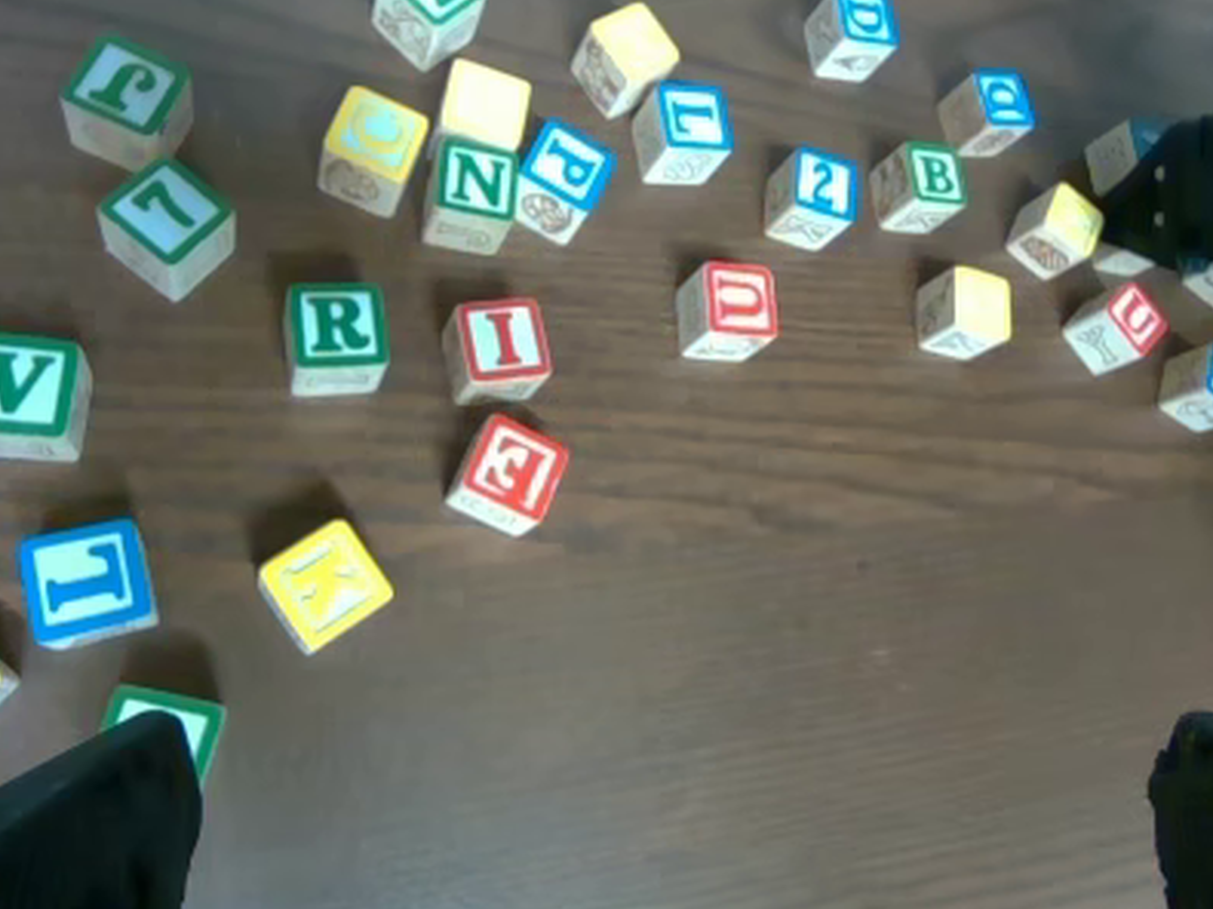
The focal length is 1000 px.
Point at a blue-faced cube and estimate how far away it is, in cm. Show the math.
Location: (84, 566)
Edge pixels: (74, 531), (98, 639)
Span in the image = sqrt((98 - 74)^2 + (639 - 531)^2) = 111 px
Physical span ≈ 3.2 cm
Distance = focal length * physical span / span in the image = 1000 * 3.2 / 111 = 28.8 cm
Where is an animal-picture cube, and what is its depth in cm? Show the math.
Location: (130, 96)
Edge pixels: (105, 157), (153, 54)
Span in the image = sqrt((153 - 105)^2 + (157 - 54)^2) = 114 px
Physical span ≈ 3.8 cm
Distance = focal length * physical span / span in the image = 1000 * 3.8 / 114 = 33.3 cm
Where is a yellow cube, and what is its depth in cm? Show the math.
Location: (323, 585)
Edge pixels: (276, 617), (371, 553)
Span in the image = sqrt((371 - 276)^2 + (617 - 553)^2) = 115 px
Physical span ≈ 3.3 cm
Distance = focal length * physical span / span in the image = 1000 * 3.3 / 115 = 28.7 cm
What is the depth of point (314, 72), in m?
0.385
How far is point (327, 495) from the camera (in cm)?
34.4
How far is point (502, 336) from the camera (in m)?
0.352
